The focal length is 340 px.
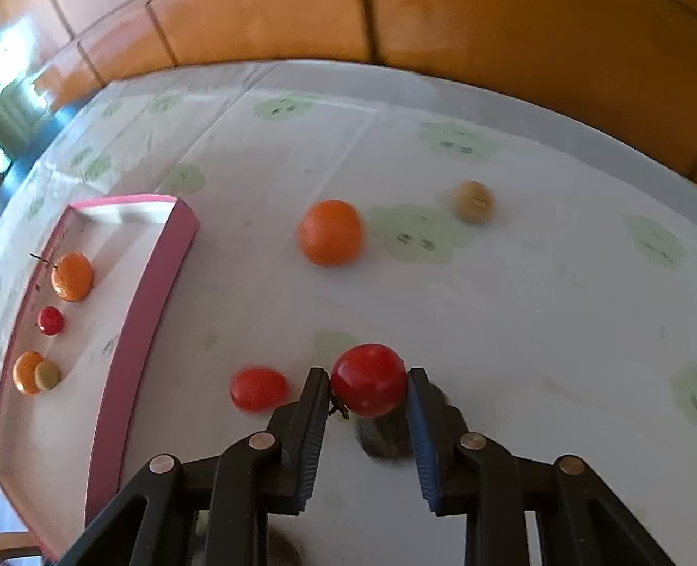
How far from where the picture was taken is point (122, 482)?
15.5 centimetres

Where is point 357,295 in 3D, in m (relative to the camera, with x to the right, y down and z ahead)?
(0.005, 0.007, 0.193)

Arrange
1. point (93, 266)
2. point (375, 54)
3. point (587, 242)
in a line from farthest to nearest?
point (375, 54) > point (93, 266) > point (587, 242)

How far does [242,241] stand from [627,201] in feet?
0.96

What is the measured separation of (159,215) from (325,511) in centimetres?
23.4

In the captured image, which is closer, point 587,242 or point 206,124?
point 587,242

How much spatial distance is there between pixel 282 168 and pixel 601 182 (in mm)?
253

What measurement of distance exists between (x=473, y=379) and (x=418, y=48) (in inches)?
12.40

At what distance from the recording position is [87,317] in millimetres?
213

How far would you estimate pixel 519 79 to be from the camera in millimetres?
250

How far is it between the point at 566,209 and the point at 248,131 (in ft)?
0.89

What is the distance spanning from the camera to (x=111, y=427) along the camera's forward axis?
0.15 m

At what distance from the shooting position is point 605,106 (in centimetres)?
21.6

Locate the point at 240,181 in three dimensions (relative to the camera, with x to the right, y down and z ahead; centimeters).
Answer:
(-8.6, -8.0, 24.8)

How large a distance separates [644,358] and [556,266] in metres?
0.09

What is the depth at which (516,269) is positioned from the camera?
0.603 feet

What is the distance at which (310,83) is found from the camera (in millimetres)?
299

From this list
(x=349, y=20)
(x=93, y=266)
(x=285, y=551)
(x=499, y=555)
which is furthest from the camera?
(x=349, y=20)

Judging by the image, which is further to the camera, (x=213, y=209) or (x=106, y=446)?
(x=213, y=209)

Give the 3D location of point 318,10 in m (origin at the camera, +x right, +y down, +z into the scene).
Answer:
(-0.038, -0.301, 0.278)

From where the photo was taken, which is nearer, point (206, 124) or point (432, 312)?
point (432, 312)

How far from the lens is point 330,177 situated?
0.23m

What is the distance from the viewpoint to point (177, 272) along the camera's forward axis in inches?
8.59
